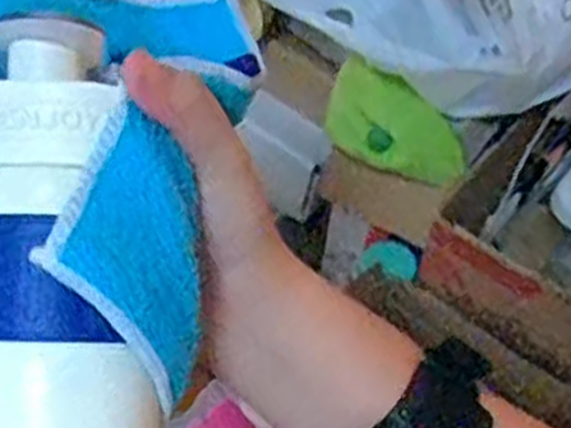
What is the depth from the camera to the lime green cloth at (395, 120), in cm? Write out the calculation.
Edges: (330, 94), (467, 165)
Physical span across the view ≈ 10.5 cm
Span in the image = √((467 - 330)² + (165 - 94)²) = 154 px
Focal length ≈ 960 px
Depth = focal length × physical span / span in the image = 960 × 10.5 / 154 = 65.5 cm
